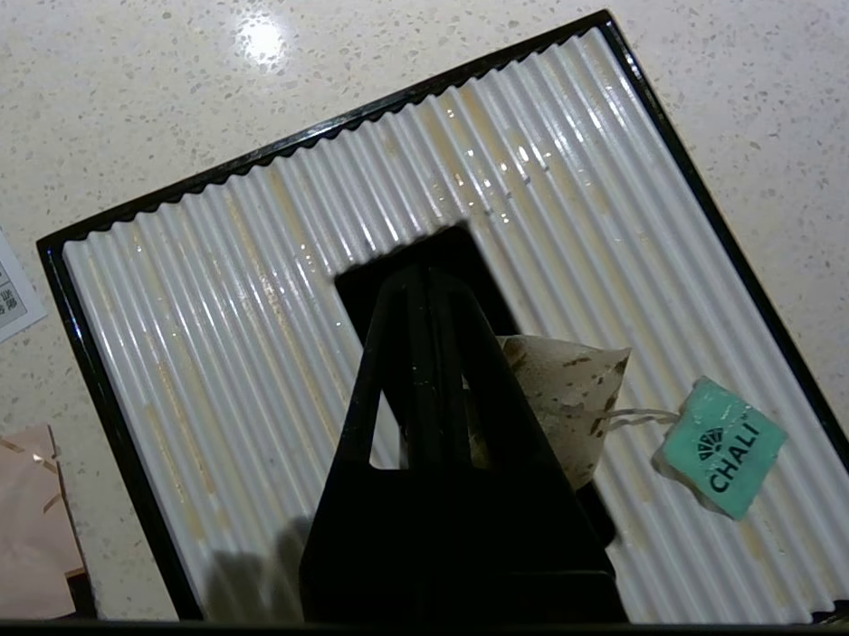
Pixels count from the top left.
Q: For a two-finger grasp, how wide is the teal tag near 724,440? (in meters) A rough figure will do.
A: 0.02 m
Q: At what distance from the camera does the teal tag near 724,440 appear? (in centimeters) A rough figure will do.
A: 11 cm
